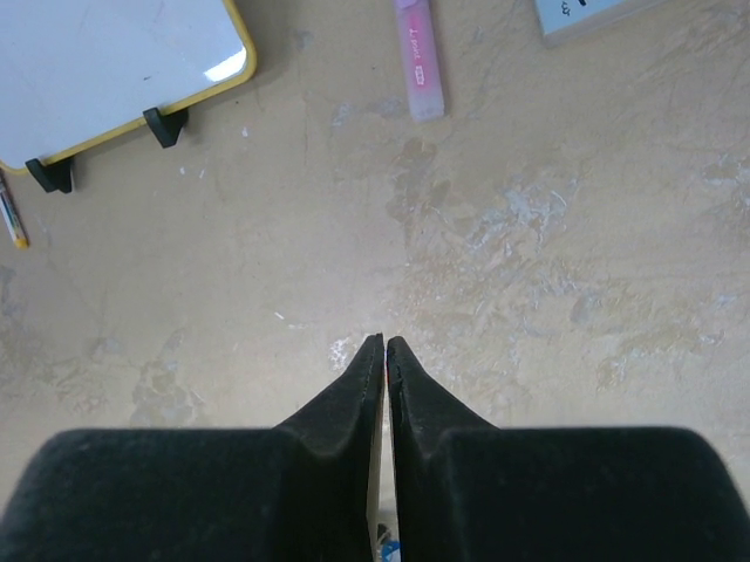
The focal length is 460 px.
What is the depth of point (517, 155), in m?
0.30
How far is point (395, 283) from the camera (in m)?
0.33
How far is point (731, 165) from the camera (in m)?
0.26
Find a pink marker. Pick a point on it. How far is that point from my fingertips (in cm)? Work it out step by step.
Where the fingertips would meet: pixel (379, 336), depth ≈ 15.0 cm
Pink marker: pixel (418, 60), depth ≈ 30.2 cm
Forward = object depth - fingertip depth = 30.2 - 15.0 = 15.2 cm
Right of the fingertips ≈ 2.5 cm
Down from the fingertips ≈ -16.6 cm
Total distance = √(forward² + right² + down²) = √(15.2² + 2.5² + (-16.6)²) = 22.6 cm
